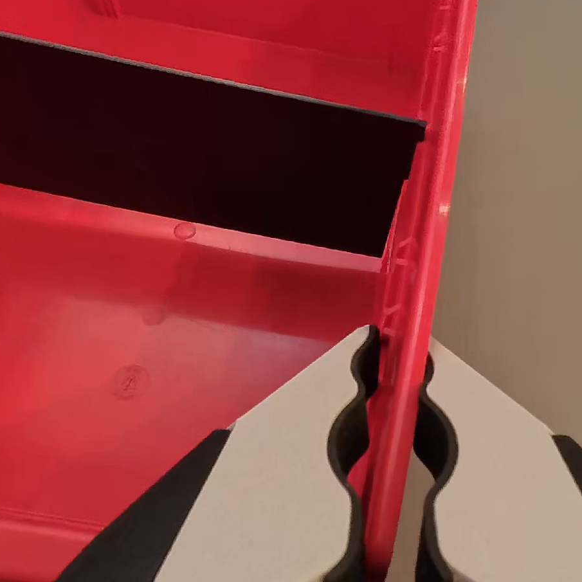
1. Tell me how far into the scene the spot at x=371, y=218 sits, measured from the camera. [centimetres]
20.7 centimetres
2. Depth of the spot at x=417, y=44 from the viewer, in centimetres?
28.9 centimetres
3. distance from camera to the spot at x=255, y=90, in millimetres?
177 millimetres
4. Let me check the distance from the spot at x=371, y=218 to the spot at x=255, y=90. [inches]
2.4 inches
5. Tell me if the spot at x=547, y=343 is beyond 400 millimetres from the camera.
No
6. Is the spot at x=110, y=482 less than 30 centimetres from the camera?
Yes
